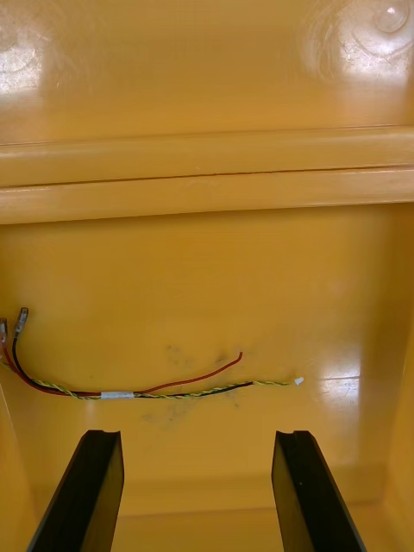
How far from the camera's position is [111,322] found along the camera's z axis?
23.1 cm

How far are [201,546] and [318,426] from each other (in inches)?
5.37

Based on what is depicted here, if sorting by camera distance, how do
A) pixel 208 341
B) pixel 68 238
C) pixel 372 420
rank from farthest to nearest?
1. pixel 372 420
2. pixel 208 341
3. pixel 68 238

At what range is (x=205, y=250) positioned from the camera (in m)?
0.22

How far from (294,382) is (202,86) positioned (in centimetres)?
20.8

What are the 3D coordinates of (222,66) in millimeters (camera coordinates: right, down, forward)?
(13, -114, 184)

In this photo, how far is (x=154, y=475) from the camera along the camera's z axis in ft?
0.91

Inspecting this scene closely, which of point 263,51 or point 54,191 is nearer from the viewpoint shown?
point 54,191

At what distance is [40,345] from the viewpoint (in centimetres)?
23.4

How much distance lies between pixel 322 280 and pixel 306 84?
4.68 inches

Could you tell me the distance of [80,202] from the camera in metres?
0.14

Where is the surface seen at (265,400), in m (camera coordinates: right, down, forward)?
(0.050, 0.095, 0.257)

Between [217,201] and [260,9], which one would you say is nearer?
[217,201]

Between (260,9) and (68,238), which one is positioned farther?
(68,238)

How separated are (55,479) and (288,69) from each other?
0.34 metres

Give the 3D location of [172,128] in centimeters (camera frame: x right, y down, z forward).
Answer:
(-1.5, -8.4, 19.4)

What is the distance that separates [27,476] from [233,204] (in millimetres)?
278

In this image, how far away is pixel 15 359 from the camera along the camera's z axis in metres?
0.23

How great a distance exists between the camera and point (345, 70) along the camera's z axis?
7.37 inches

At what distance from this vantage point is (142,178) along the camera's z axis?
141 millimetres

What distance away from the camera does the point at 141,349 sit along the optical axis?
0.24m

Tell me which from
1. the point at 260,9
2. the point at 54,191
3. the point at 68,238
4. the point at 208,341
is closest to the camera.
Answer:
the point at 54,191

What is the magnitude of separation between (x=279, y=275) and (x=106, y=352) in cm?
13.0
